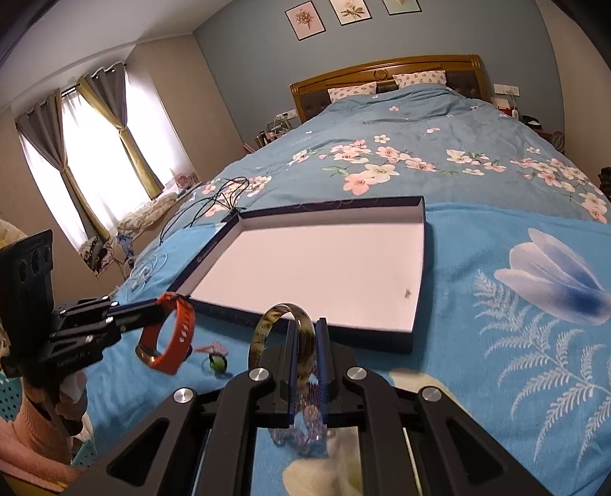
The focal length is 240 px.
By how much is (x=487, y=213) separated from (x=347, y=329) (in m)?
0.230

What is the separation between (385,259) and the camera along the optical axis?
9.68 inches

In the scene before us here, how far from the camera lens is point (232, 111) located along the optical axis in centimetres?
258.3

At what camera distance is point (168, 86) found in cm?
184.5

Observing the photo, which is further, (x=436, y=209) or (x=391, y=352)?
(x=436, y=209)

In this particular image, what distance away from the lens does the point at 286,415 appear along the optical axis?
0.060 metres

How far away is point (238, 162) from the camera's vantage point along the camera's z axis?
1368 mm

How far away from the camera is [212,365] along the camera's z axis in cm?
19.4

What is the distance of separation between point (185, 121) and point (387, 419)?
9.283 ft

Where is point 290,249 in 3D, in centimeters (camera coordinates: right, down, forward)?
(-2.0, 0.2, 31.9)

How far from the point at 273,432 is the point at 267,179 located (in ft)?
3.169

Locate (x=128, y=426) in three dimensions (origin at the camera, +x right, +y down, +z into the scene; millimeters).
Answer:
(-195, 188, 157)

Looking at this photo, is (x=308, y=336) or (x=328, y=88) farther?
(x=328, y=88)

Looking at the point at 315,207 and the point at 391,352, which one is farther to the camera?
the point at 315,207

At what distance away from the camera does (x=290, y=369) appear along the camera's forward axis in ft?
0.261

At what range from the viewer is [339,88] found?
1808 mm

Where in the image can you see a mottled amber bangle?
(264,331)

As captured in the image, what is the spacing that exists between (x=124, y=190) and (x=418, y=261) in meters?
2.730

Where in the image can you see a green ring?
[217, 363]
